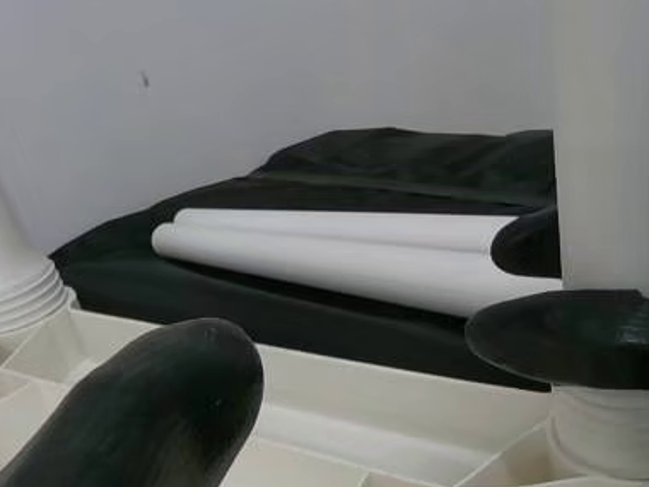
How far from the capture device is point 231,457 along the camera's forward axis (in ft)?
0.29

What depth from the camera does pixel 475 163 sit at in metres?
0.60

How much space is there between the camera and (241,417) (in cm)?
8.8

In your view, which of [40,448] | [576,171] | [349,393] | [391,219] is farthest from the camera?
[391,219]

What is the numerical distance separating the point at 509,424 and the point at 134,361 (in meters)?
0.22

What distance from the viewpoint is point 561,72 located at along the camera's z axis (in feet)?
0.66

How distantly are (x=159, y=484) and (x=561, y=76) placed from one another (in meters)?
0.17

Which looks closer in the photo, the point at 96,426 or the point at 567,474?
the point at 96,426

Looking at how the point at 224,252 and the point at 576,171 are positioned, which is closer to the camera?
the point at 576,171

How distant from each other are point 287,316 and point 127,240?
21.7 cm

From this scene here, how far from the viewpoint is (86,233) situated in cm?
57.2

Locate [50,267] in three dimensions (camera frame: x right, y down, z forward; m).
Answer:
(-0.151, 0.014, 0.407)

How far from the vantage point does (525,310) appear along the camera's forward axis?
0.22m

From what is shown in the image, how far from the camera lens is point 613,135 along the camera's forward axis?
192 millimetres

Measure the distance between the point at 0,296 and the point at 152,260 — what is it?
0.17 meters

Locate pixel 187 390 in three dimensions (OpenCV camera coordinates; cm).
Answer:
(-1.5, 1.6, 7.8)

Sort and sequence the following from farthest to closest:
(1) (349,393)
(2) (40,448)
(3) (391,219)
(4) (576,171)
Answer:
(3) (391,219), (1) (349,393), (4) (576,171), (2) (40,448)

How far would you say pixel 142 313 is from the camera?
462 millimetres

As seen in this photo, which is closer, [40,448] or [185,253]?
[40,448]

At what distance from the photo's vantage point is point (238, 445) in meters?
0.09

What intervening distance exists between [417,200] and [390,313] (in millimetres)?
174

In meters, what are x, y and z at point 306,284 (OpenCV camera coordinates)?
(-0.011, 0.027, 0.452)

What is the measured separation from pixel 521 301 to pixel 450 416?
0.08 m
